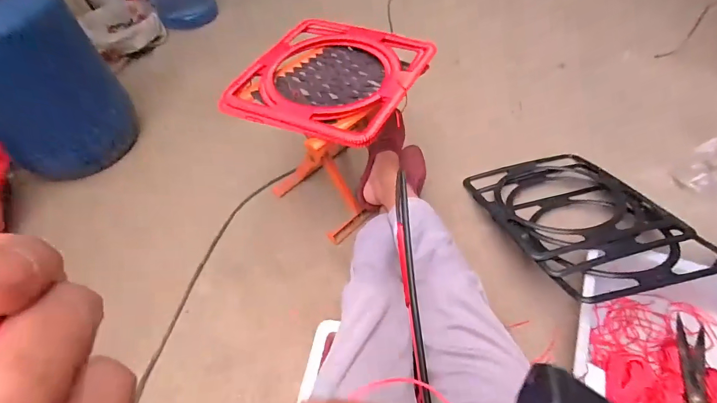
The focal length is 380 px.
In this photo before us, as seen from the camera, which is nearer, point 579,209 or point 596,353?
point 596,353

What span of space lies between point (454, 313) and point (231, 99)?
570 mm

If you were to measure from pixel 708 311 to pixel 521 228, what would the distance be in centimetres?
39.1

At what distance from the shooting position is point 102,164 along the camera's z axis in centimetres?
106.0

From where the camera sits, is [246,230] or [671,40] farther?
[671,40]

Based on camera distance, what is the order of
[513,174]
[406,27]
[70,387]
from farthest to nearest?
[406,27], [513,174], [70,387]

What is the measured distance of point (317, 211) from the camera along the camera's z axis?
0.99 metres

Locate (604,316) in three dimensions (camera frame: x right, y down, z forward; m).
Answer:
(0.499, 0.233, 0.769)

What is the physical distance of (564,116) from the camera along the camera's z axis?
1.16 metres

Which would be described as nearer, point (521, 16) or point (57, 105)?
point (57, 105)

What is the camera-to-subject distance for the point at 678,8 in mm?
1349

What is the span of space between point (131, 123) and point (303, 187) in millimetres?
574

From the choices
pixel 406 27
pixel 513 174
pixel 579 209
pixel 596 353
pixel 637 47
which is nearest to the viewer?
pixel 596 353

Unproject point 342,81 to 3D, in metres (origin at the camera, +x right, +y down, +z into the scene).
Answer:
(-0.034, -0.251, 0.785)

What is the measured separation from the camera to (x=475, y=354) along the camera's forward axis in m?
0.41

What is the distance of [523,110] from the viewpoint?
120.3cm

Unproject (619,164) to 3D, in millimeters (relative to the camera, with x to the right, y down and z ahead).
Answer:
(726, -103, 1060)

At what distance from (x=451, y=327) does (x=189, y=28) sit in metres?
1.68

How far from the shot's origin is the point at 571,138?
113.6cm

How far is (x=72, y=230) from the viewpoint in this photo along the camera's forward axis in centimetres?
94.7

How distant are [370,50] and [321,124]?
0.866 ft

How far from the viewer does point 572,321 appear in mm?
731

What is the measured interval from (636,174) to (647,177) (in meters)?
0.03
